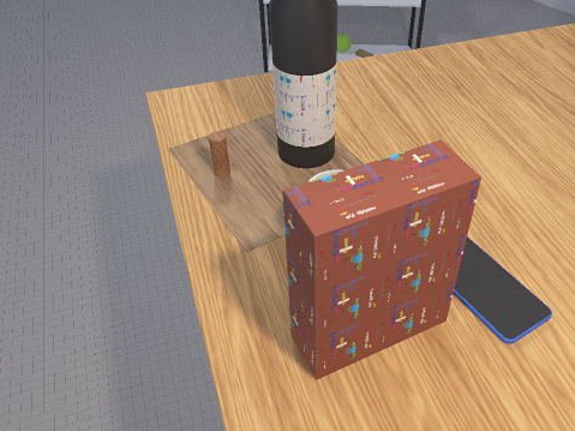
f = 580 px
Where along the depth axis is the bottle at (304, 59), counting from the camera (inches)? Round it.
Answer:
29in
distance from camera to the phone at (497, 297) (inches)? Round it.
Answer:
26in
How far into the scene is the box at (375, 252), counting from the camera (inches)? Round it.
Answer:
20in
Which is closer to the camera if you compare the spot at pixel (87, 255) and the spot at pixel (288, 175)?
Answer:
The spot at pixel (288, 175)
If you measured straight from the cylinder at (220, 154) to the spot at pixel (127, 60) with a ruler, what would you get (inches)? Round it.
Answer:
78in
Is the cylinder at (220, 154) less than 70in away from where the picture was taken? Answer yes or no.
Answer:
Yes
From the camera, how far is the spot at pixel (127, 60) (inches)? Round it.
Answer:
103in
